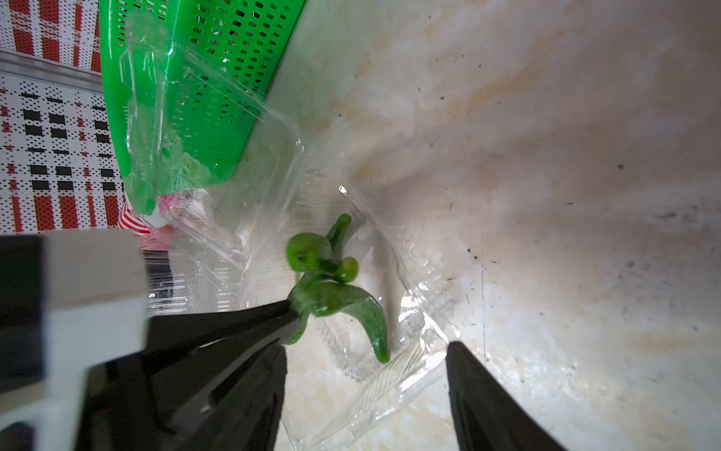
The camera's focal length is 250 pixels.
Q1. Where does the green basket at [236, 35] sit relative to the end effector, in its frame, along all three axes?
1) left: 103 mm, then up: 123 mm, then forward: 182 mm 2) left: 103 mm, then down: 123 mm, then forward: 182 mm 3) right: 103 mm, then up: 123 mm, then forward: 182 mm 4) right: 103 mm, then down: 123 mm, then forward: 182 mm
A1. 1

